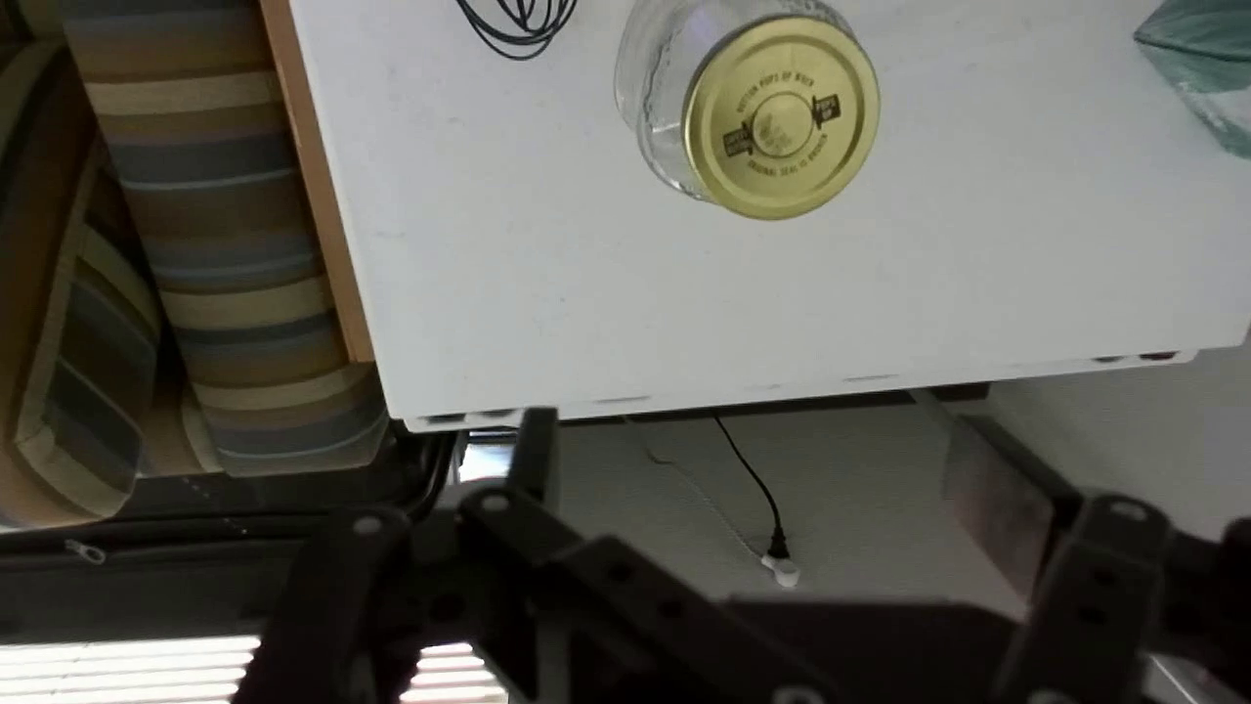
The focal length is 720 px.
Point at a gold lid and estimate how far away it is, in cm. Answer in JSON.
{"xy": [784, 106], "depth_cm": 24.0}
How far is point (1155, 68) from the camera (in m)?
0.418
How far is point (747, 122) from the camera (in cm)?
24.3
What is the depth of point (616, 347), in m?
0.480
